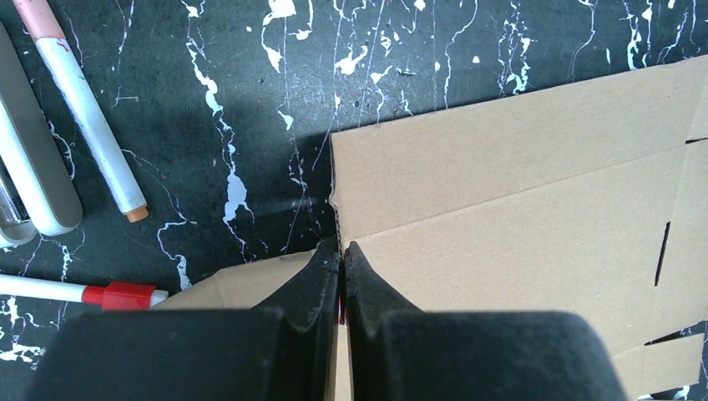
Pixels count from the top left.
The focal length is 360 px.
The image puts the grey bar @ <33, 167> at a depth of 15.9 centimetres.
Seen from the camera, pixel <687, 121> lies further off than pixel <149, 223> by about 4.2 centimetres.
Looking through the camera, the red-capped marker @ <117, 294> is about 19.2 centimetres away.
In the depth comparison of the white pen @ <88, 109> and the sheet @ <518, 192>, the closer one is the white pen.
